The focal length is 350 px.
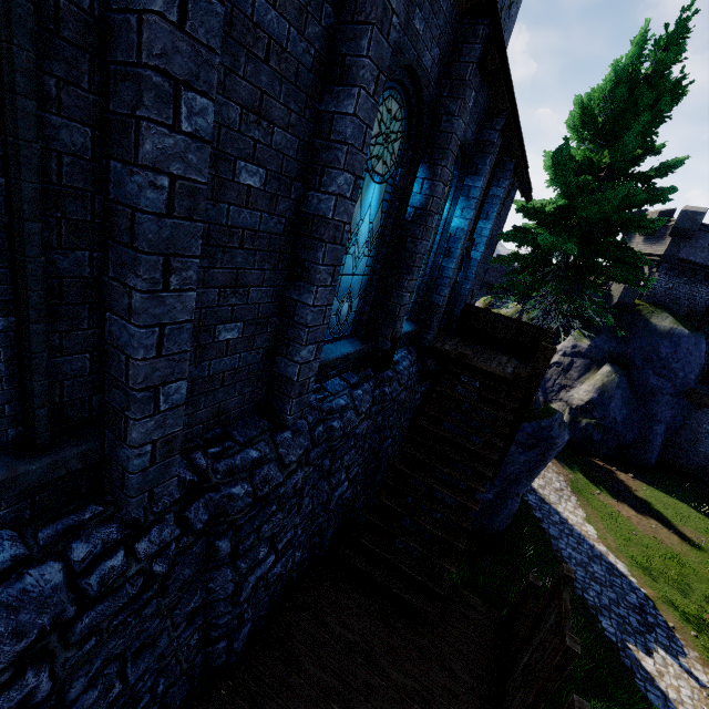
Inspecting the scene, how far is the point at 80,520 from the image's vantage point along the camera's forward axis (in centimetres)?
278

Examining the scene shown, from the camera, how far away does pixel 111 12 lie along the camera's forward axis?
1.93 metres

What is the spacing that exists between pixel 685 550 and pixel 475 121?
2228 cm

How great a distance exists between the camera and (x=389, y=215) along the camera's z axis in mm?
5879

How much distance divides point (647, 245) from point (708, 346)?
9967 mm

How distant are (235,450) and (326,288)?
214 centimetres

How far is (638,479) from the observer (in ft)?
74.7

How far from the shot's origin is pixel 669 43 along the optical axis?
1134 cm

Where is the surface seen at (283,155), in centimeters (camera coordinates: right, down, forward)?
(-69, -192, 342)

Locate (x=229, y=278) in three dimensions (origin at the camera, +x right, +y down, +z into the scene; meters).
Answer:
(-1.20, -0.73, 3.42)

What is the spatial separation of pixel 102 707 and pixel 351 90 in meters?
5.96

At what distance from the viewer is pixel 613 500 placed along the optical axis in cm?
2012

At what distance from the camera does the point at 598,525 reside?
17.6 metres

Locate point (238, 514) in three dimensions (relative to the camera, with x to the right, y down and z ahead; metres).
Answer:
(-1.29, 1.79, 3.96)

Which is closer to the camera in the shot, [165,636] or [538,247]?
[165,636]

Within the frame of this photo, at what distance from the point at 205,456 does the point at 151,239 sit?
2.45m

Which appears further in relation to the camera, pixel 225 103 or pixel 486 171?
pixel 486 171

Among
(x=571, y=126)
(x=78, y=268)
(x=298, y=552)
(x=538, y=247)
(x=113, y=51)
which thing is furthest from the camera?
(x=571, y=126)

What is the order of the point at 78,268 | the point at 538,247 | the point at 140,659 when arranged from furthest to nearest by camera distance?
the point at 538,247 > the point at 140,659 > the point at 78,268

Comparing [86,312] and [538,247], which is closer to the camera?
[86,312]

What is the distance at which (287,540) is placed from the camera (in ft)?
16.9

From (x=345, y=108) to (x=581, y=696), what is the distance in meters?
14.9

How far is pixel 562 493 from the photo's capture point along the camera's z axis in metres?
19.1
